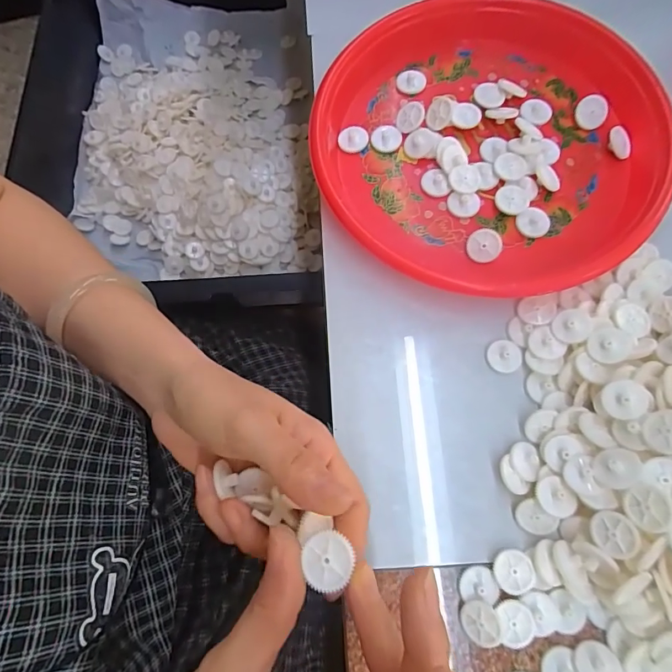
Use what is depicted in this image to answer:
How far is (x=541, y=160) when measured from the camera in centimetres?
30.3

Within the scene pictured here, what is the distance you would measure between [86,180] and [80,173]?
0.012 m

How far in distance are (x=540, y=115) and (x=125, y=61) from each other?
1.965 feet

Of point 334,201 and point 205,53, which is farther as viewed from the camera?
point 205,53

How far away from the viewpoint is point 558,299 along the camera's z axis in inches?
10.83

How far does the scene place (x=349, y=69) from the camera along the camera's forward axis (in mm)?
319

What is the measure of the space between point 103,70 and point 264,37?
0.783ft

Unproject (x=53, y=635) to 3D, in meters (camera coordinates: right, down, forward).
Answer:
(-0.116, 0.123, 0.178)

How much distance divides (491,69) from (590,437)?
11.09 inches

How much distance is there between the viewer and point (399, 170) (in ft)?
1.028

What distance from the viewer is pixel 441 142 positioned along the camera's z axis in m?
0.304

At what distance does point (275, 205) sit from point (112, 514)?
0.368 metres

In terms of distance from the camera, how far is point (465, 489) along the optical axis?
0.831 ft

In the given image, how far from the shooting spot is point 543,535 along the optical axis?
0.792ft

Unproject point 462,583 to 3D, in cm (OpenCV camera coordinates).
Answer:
(7.0, 13.6, 23.9)

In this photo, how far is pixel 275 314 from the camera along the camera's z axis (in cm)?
48.4

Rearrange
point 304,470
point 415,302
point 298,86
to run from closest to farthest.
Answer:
point 304,470, point 415,302, point 298,86

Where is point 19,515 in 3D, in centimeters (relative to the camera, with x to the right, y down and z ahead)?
(-13.6, 7.7, 18.5)

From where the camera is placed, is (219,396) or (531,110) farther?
(531,110)

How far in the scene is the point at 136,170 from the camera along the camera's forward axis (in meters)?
0.536

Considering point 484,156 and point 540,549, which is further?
point 484,156

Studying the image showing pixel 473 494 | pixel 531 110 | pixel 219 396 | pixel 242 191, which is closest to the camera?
pixel 219 396

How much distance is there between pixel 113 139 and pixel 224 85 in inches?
6.46
